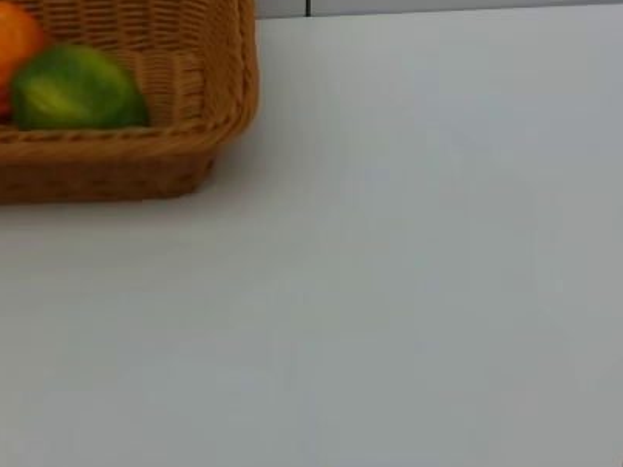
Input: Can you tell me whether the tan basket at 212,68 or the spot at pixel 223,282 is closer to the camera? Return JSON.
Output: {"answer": "spot at pixel 223,282"}
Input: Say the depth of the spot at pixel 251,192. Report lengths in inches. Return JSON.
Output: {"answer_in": 21.6}
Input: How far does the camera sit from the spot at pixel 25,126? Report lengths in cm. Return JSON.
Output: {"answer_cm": 50.9}
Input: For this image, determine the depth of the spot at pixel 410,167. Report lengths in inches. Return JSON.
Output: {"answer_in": 22.3}
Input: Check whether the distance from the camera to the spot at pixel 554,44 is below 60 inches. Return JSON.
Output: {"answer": true}
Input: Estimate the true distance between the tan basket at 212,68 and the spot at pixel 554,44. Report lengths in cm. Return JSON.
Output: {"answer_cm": 23.6}
